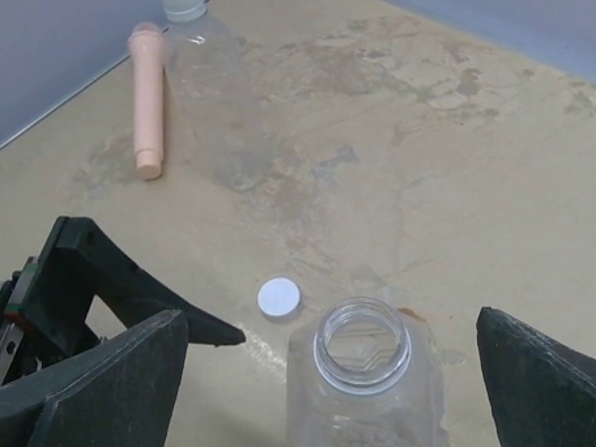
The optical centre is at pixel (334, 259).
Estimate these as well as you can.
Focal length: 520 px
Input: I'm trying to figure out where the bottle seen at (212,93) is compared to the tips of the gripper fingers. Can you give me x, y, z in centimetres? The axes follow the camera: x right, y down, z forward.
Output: -10.5, -16.2, 29.8
